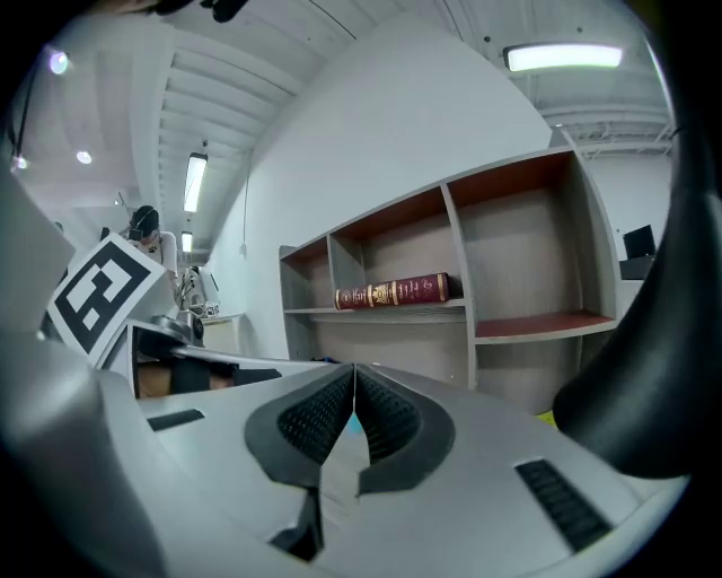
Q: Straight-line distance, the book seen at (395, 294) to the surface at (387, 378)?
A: 0.207 m
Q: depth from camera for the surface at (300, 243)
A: 0.777 m
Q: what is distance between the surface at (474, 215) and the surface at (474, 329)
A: 0.259 m
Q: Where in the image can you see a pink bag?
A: Not in this picture
